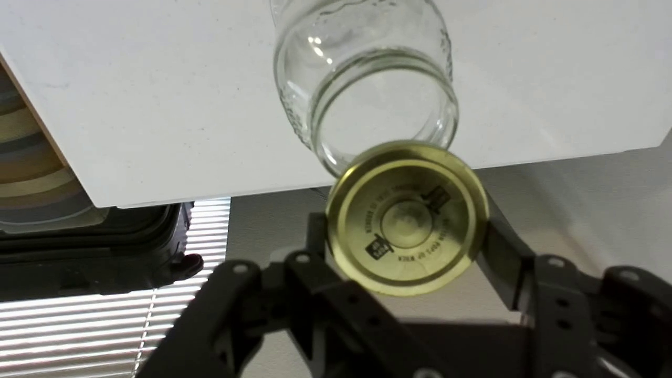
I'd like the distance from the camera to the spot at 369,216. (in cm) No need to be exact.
The camera is 16cm from the spot at 369,216.

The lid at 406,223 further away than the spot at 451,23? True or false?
false

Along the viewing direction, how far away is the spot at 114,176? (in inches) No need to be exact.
Close to 14in.

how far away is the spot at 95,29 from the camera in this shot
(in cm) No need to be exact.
Looks like 27cm.

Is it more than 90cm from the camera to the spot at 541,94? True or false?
false

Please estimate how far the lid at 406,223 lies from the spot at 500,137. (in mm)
The distance is about 280mm.

